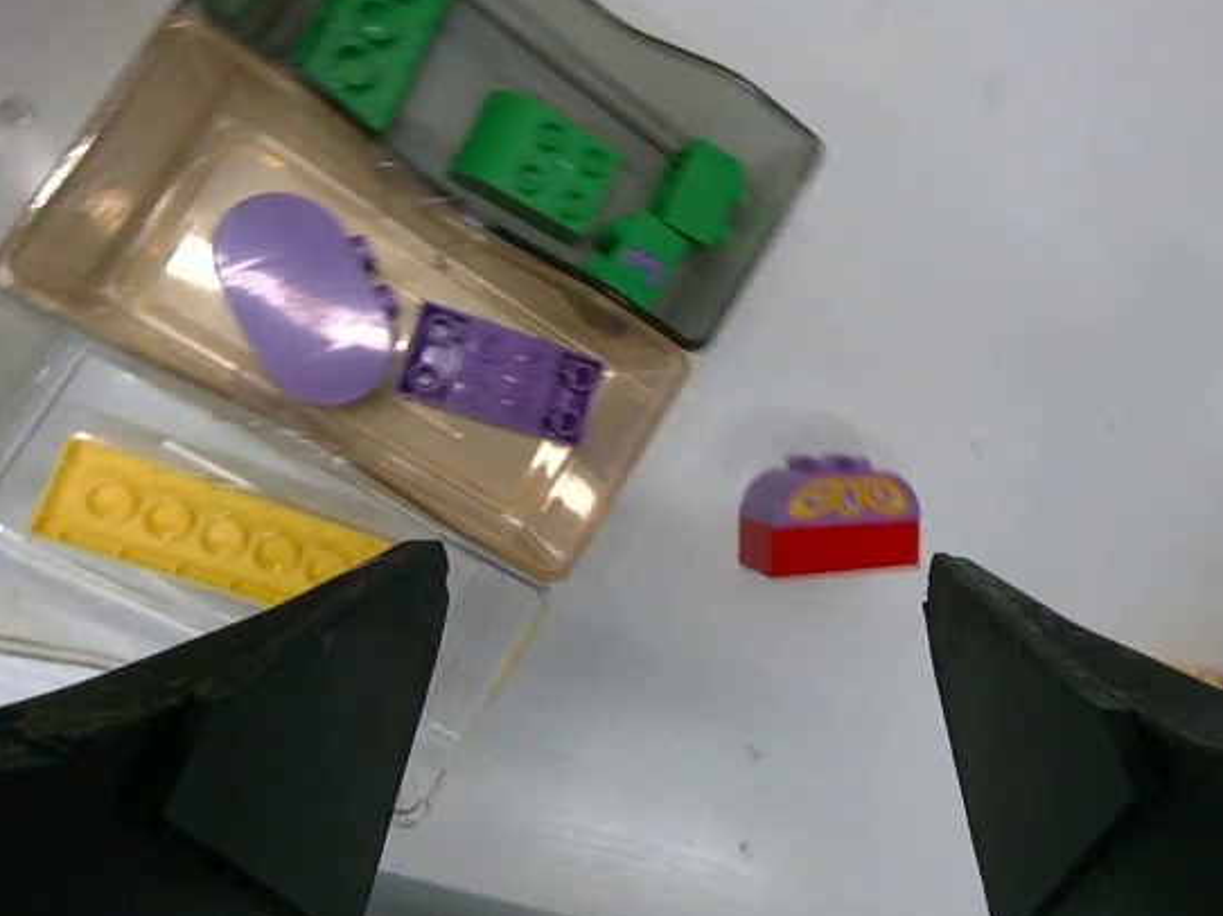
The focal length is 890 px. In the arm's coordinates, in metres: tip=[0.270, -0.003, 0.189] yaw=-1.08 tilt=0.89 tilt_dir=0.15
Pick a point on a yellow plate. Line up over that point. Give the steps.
Yellow plate: at (188, 517)
Where the gripper would land: (510, 487)
Error right in the image ≈ -0.100 m
Error up in the image ≈ -0.007 m
Image right, in the arm's axes = (cos(yaw), sin(yaw)) = (cos(-1.08), sin(-1.08)) = (0.471, -0.882)
Image up, in the arm's axes = (-sin(yaw), cos(yaw)) = (0.882, 0.471)
Move = error right × image right + error up × image up = -0.100 × (0.471, -0.882) + (-0.007) × (0.882, 0.471) = (-0.053, 0.085) m
Goal = tip + move = (0.270, -0.003) + (-0.053, 0.085) = (0.217, 0.082) m
Length of the move = √((-0.053)² + 0.085²) = 0.100 m
Lined up already (within 0.02 m)? 0.100 ≥ 0.02, so no
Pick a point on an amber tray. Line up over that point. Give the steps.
Amber tray: at (610, 474)
Where the gripper would land: (510, 487)
Error right in the image ≈ 0.020 m
Error up in the image ≈ 0.008 m
Image right, in the arm's axes = (cos(yaw), sin(yaw)) = (cos(-1.08), sin(-1.08)) = (0.471, -0.882)
Image up, in the arm's axes = (-sin(yaw), cos(yaw)) = (0.882, 0.471)
Move = error right × image right + error up × image up = 0.020 × (0.471, -0.882) + 0.008 × (0.882, 0.471) = (0.016, -0.014) m
Goal = tip + move = (0.270, -0.003) + (0.016, -0.014) = (0.286, -0.017) m
Length of the move = √(0.016² + (-0.014)²) = 0.021 m
Lined up already (within 0.02 m)? 0.021 ≥ 0.02, so no
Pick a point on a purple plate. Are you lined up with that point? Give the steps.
Purple plate: at (499, 371)
Where the gripper would land: (510, 487)
Error right in the image ≈ -0.007 m
Error up in the image ≈ 0.040 m
Image right, in the arm's axes = (cos(yaw), sin(yaw)) = (cos(-1.08), sin(-1.08)) = (0.471, -0.882)
Image up, in the arm's axes = (-sin(yaw), cos(yaw)) = (0.882, 0.471)
Move = error right × image right + error up × image up = -0.007 × (0.471, -0.882) + 0.040 × (0.882, 0.471) = (0.032, 0.025) m
Goal = tip + move = (0.270, -0.003) + (0.032, 0.025) = (0.302, 0.022) m
Length of the move = √(0.032² + 0.025²) = 0.041 m
Lined up (within 0.02 m)? 0.041 ≥ 0.02, so no
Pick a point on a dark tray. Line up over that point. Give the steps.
Dark tray: at (752, 213)
Where the gripper would land: (510, 487)
Error right in the image ≈ 0.071 m
Error up in the image ≈ 0.092 m
Image right, in the arm's axes = (cos(yaw), sin(yaw)) = (cos(-1.08), sin(-1.08)) = (0.471, -0.882)
Image up, in the arm's axes = (-sin(yaw), cos(yaw)) = (0.882, 0.471)
Move = error right × image right + error up × image up = 0.071 × (0.471, -0.882) + 0.092 × (0.882, 0.471) = (0.115, -0.019) m
Goal = tip + move = (0.270, -0.003) + (0.115, -0.019) = (0.385, -0.022) m
Length of the move = √(0.115² + (-0.019)²) = 0.117 m
Lined up already (within 0.02 m)? 0.117 ≥ 0.02, so no
